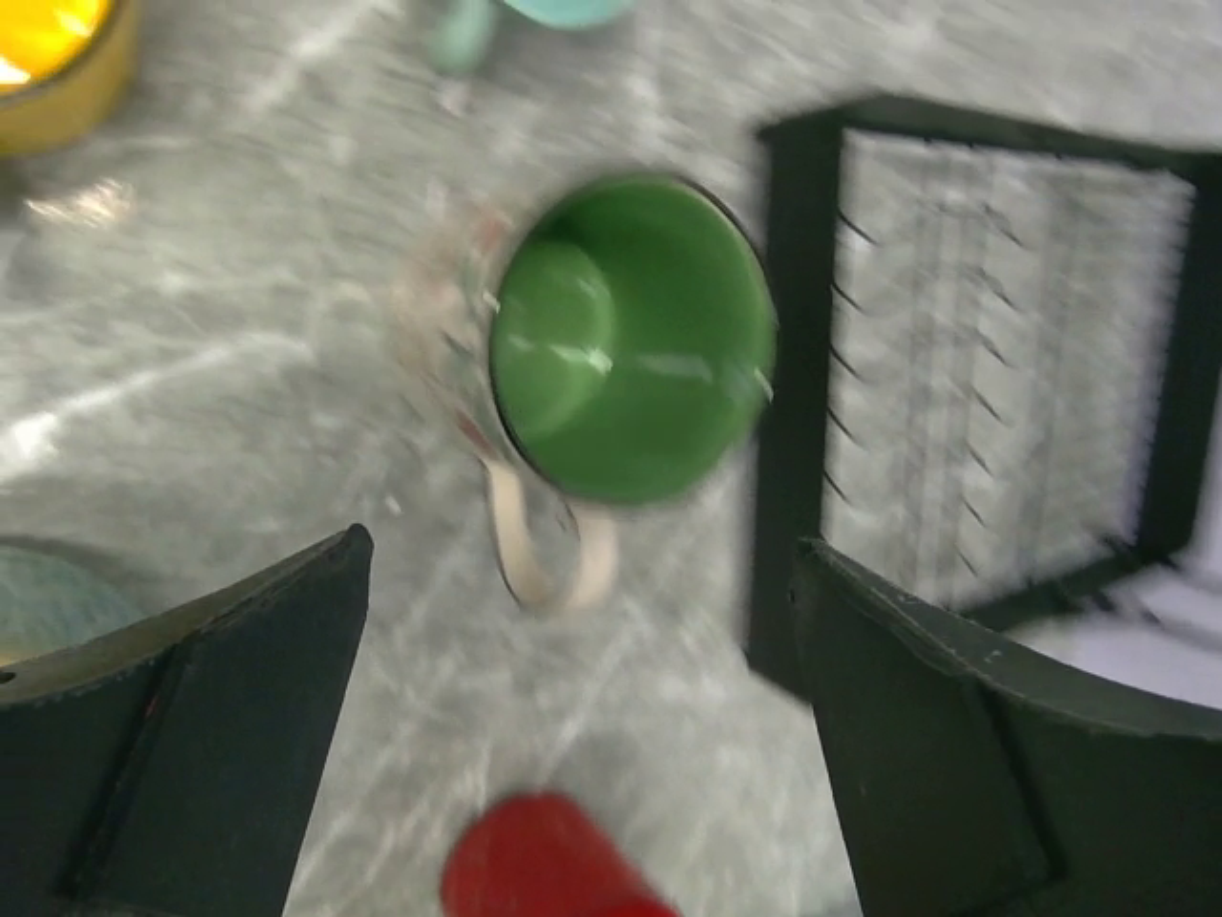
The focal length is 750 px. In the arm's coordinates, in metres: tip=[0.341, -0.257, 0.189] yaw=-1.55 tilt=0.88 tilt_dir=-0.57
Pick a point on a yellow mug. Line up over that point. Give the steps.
Yellow mug: pixel (62, 86)
Spot straight below the gripper: (352, 438)
Error right in the image ≈ -0.079 m
Error up in the image ≈ 0.099 m
Image right, in the arm's axes = (cos(yaw), sin(yaw)) = (cos(-1.55), sin(-1.55)) = (0.021, -1.000)
Image up, in the arm's axes = (-sin(yaw), cos(yaw)) = (1.000, 0.021)
Move = error right × image right + error up × image up = -0.079 × (0.021, -1.000) + 0.099 × (1.000, 0.021) = (0.097, 0.081) m
Goal = tip + move = (0.341, -0.257) + (0.097, 0.081) = (0.438, -0.176) m
Length of the move = √(0.097² + 0.081²) = 0.126 m
Already lined up (within 0.02 m)? 0.126 ≥ 0.02, so no
